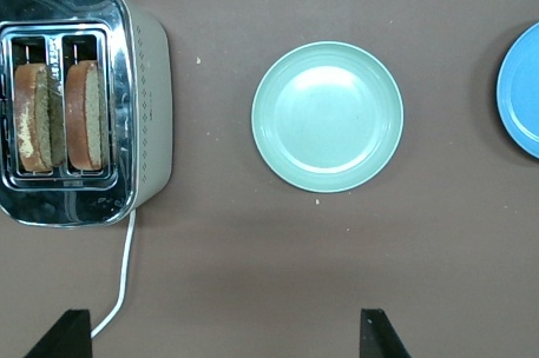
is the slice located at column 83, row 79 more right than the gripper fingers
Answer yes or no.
no

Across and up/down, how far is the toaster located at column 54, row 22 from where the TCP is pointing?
187 mm to the left, 158 mm up

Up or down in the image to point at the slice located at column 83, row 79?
up

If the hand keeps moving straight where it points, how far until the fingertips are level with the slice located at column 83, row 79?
approximately 263 mm

